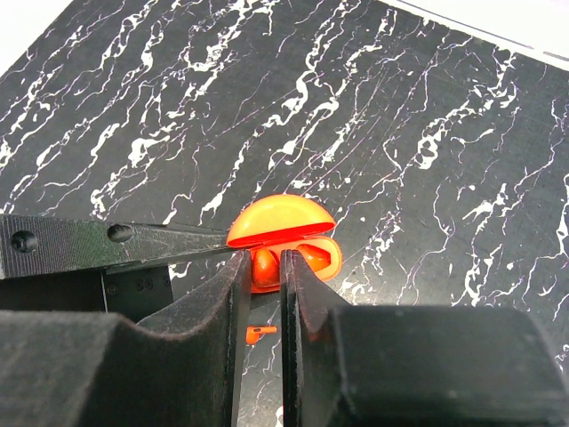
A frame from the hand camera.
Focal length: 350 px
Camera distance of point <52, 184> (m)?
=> About 0.433m.
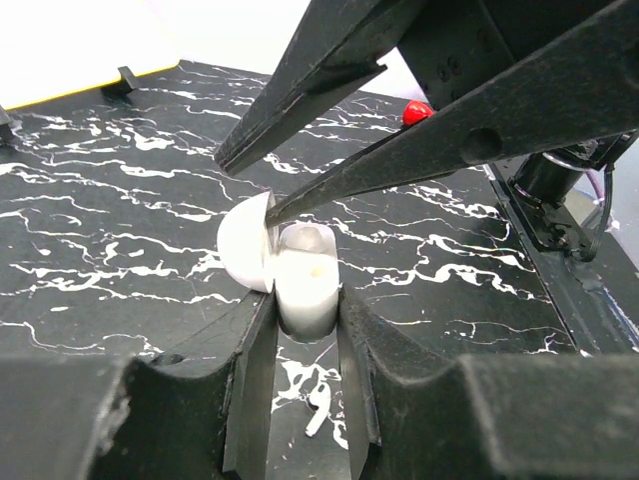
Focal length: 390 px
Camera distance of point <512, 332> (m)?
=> About 0.332m.
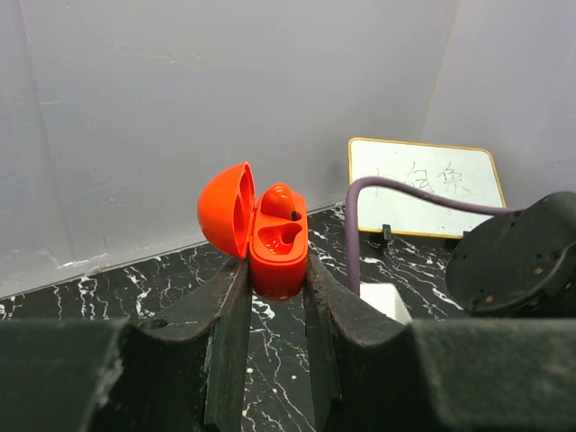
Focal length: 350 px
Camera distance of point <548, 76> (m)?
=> About 0.633m.
